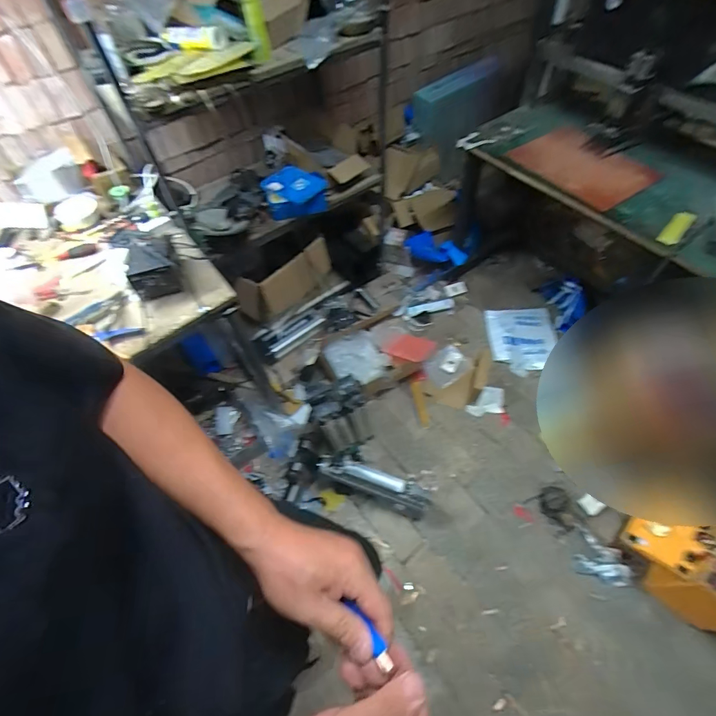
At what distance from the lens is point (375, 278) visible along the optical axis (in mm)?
1844

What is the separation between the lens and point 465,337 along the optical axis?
170.9 cm

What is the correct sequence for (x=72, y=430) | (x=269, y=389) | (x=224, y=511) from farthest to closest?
(x=269, y=389) > (x=224, y=511) > (x=72, y=430)

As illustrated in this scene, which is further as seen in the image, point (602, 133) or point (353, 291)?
point (353, 291)

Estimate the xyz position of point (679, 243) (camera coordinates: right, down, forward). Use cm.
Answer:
(82.9, -29.5, 99.8)

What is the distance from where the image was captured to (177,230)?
118.5 cm

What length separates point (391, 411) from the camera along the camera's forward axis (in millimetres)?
1550

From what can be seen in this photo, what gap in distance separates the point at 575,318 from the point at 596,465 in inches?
26.87

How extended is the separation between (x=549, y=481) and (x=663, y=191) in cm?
95.5

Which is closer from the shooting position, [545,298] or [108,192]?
[108,192]

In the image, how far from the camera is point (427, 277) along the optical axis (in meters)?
1.859

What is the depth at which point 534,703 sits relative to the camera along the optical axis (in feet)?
3.506

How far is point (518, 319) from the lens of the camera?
1.726 meters

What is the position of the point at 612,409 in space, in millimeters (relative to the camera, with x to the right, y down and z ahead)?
(913, 184, 1391)

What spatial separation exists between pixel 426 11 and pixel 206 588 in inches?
77.11

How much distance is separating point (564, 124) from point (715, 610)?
4.761 feet

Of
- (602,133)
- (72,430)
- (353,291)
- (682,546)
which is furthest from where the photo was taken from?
(353,291)

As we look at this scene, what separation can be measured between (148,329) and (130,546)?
81.0 centimetres

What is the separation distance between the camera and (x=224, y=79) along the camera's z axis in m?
0.961

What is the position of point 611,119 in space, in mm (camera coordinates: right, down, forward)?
(744, -700, 1138)

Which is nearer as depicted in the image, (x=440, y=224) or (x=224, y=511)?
(x=224, y=511)

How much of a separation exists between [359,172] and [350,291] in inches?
21.74

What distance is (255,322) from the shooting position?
5.362ft
